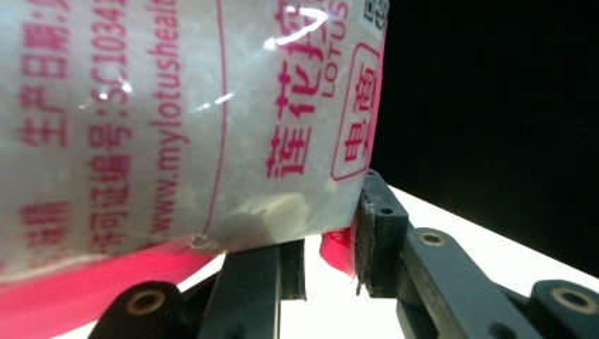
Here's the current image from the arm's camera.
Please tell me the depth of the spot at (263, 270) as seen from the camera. 62 mm.
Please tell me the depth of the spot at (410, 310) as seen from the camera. 74 mm.
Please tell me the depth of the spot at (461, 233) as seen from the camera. 272 mm.
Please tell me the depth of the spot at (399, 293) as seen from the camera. 81 mm.
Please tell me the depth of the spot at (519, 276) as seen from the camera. 233 mm.
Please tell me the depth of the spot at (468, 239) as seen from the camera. 265 mm.
